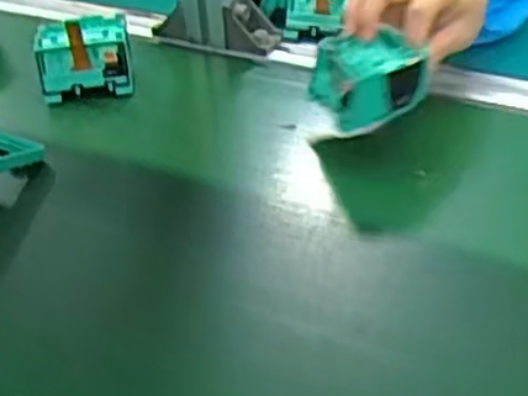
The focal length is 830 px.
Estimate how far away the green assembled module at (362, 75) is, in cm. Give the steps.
Edge pixels: (308, 84), (429, 83)
Actual size ~ 8.7 cm
Size in pixels = sqrt((429 - 308)**2 + (84 - 83)**2) = 121 px
Distance = focal length * actual size / size in pixels = 830 * 8.7 / 121 = 59.7 cm
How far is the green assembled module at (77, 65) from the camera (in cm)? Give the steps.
Edge pixels: (36, 63), (130, 52)
Actual size ~ 8.1 cm
Size in pixels = sqrt((130 - 36)**2 + (63 - 52)**2) = 95 px
Distance = focal length * actual size / size in pixels = 830 * 8.1 / 95 = 70.8 cm
